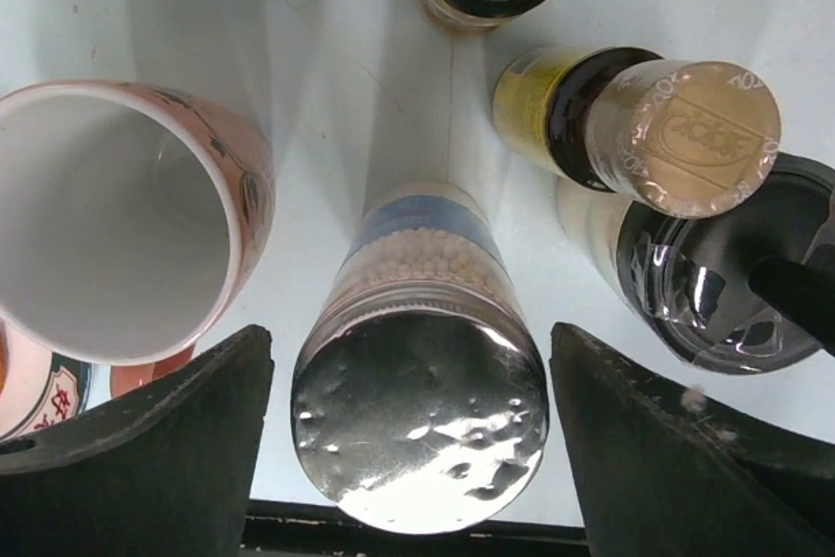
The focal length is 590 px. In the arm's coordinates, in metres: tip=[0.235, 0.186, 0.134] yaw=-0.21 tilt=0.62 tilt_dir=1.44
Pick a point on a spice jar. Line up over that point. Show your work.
Spice jar: at (418, 387)
Going straight down, the gripper lands at: (410, 338)
Error right in the image ≈ 0.004 m
Error up in the image ≈ 0.001 m
Image right, in the arm's axes = (cos(yaw), sin(yaw)) = (cos(-0.21), sin(-0.21)) = (0.978, -0.208)
Image up, in the arm's axes = (-sin(yaw), cos(yaw)) = (0.208, 0.978)
Move = error right · image right + error up · image up = 0.004 · (0.978, -0.208) + 0.001 · (0.208, 0.978) = (0.004, 0.000) m
New position = tip + move = (0.235, 0.186) + (0.004, 0.000) = (0.239, 0.186) m
Distance to move = √(0.004² + 0.000²) = 0.004 m
Lined up before the move (within 0.02 m)? 0.004 < 0.02, so yes
